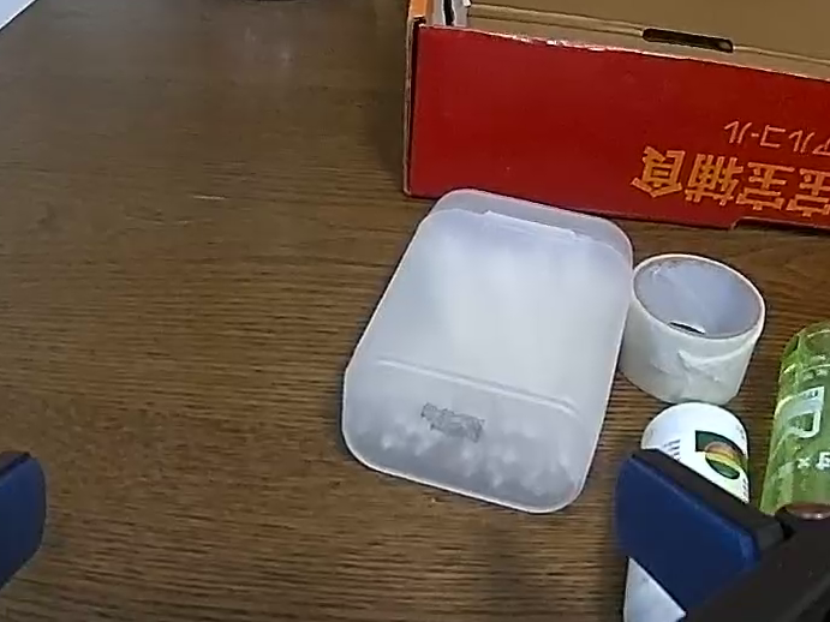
Question: Now determine: the translucent plastic box @ (481, 370) or the tape roll @ (708, 305), which is farther from the camera? Tell me briefly.
Answer: The tape roll, I'd say.

Question: Can you tell how far the red cardboard box @ (648, 77) is from the camera (millimetres)? Answer in a sentence.
Answer: That's 299 mm.

Question: Do you know how wide the translucent plastic box @ (481, 370) is (millimetres)? Tell me briefly.
Answer: Around 62 mm across.

